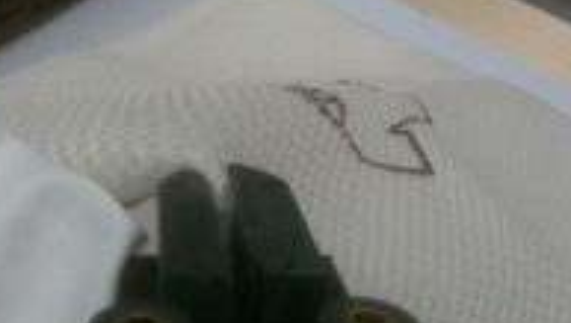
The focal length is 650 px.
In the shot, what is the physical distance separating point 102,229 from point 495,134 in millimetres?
229

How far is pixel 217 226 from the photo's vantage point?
88 mm

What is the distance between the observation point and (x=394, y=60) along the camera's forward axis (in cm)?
34.9

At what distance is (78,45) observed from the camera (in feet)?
1.072

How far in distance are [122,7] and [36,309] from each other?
27.2 centimetres

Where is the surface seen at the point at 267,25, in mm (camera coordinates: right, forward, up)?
(-11, 350, 73)

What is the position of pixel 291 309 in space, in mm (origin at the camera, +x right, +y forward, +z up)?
(0, 78, -18)

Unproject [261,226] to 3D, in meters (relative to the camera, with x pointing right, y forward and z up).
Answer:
(-0.003, 0.087, -0.009)

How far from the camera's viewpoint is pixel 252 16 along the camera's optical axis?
0.352m

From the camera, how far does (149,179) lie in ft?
0.421

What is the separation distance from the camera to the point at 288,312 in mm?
78

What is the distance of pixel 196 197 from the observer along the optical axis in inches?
3.80

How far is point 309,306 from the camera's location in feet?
0.255

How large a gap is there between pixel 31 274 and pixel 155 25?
0.249 meters

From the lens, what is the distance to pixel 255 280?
0.261 ft
